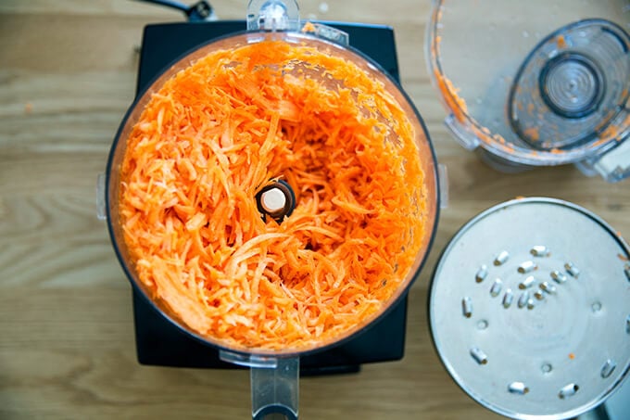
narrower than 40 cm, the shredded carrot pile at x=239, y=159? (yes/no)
yes
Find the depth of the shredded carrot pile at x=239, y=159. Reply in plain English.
Approximately 47.5 cm.
